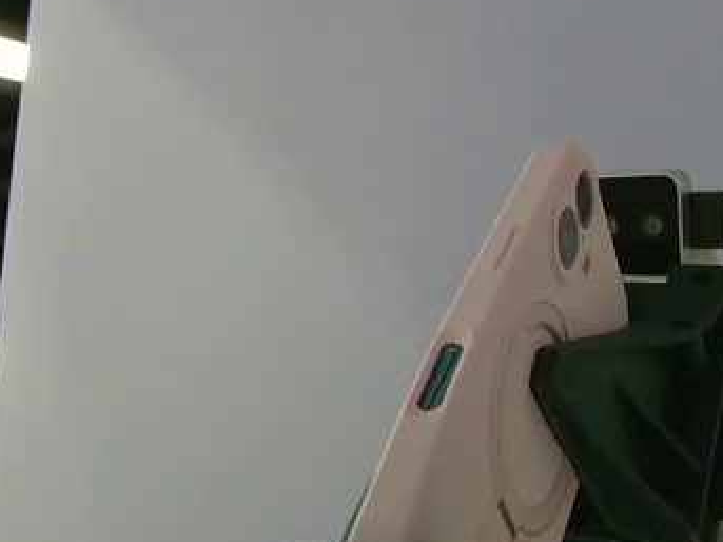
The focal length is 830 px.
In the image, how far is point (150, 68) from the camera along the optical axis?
644mm

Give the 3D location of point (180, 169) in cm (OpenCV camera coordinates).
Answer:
(-14.0, -7.9, 64.4)

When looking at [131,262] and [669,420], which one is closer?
[669,420]

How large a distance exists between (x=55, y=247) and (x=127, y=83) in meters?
0.145

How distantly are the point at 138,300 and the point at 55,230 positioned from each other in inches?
3.59

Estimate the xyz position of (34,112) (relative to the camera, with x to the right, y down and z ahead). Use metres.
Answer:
(-0.264, -0.128, 0.674)

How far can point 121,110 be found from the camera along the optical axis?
65.3 centimetres

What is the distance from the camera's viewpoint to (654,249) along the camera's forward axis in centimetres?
27.3

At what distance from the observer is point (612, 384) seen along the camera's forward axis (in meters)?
0.216

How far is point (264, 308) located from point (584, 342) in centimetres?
44.6

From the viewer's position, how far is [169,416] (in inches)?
26.03

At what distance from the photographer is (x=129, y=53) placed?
64.8 cm

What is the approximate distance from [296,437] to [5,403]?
25.4 cm

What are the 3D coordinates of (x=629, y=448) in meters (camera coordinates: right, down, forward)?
(0.071, 0.047, 0.220)

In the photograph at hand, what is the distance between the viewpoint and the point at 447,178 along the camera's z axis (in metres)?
0.590

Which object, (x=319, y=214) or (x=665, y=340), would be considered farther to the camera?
(x=319, y=214)

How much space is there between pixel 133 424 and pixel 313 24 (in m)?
0.342

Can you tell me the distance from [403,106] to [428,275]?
0.403 feet

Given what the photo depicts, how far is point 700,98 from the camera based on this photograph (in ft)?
1.769

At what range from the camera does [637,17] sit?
54.6 cm

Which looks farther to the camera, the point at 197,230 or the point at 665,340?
the point at 197,230
